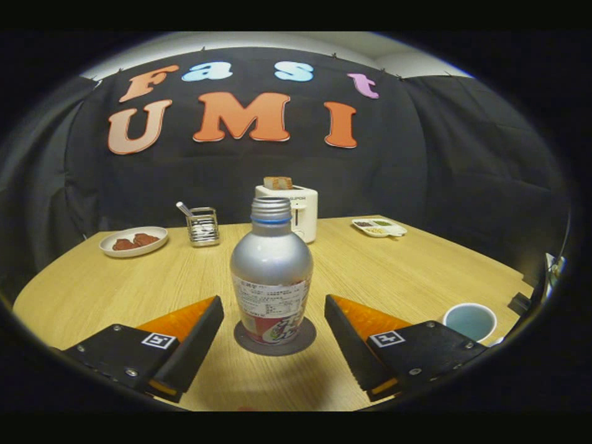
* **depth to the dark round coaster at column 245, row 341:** 169 mm.
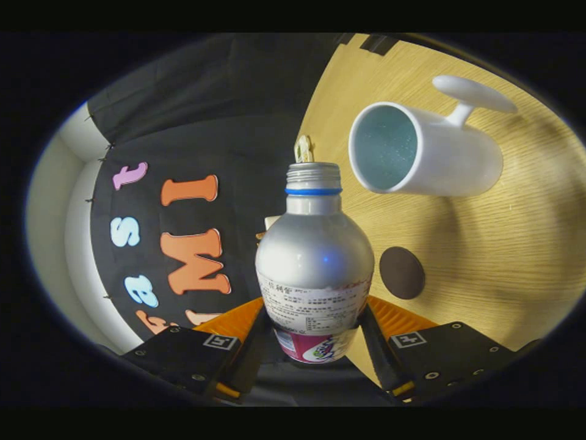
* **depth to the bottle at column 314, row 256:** 83 mm.
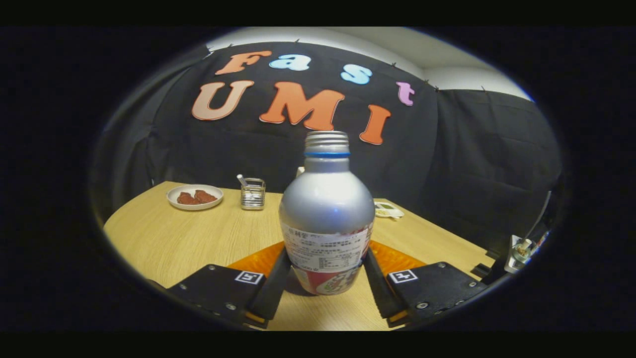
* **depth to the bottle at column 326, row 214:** 84 mm.
